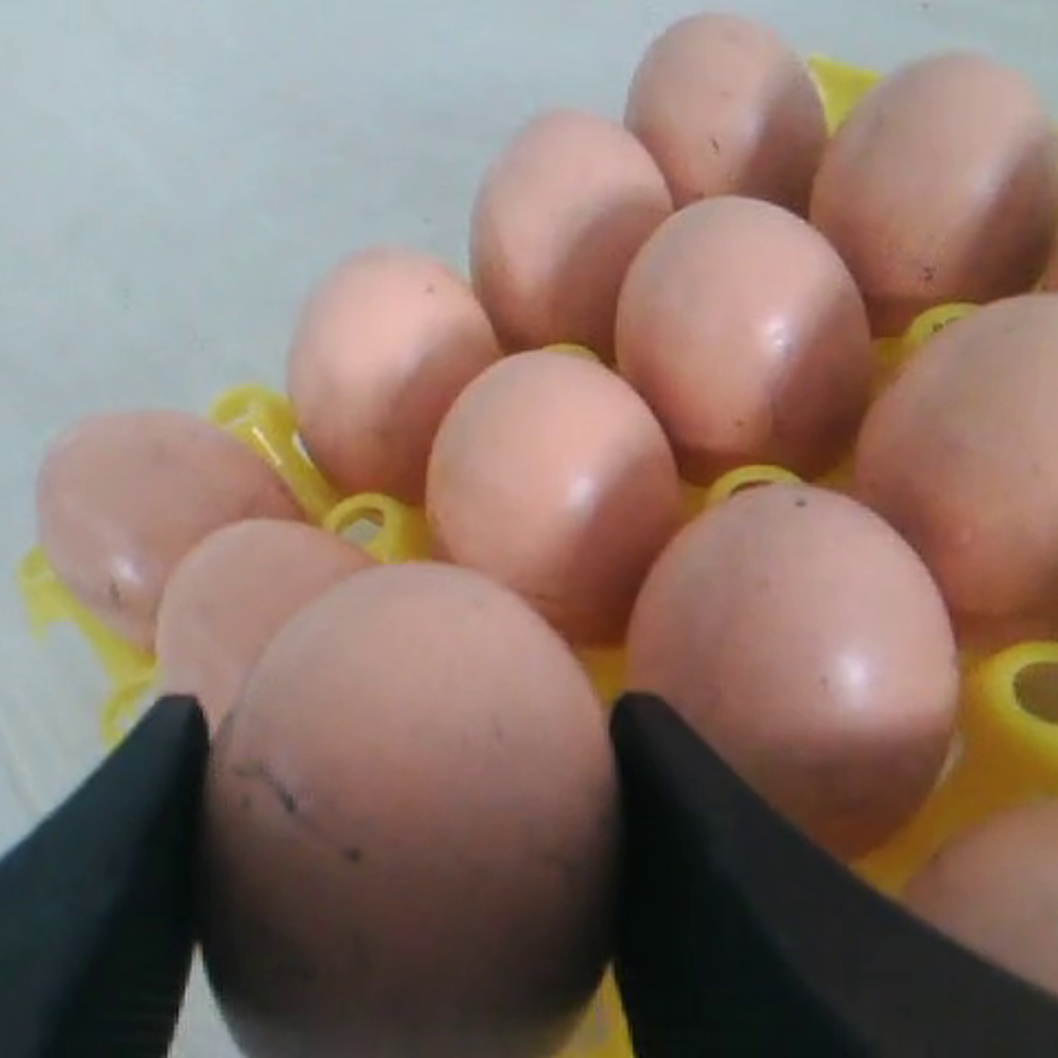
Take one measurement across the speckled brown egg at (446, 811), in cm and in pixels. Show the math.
True span: about 3.7 cm
Opposite edges: (208, 811), (616, 811)
Span in the image = 616 - 208 = 408 px
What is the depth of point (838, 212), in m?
0.201
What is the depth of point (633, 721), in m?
0.111
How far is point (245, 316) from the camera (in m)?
0.332
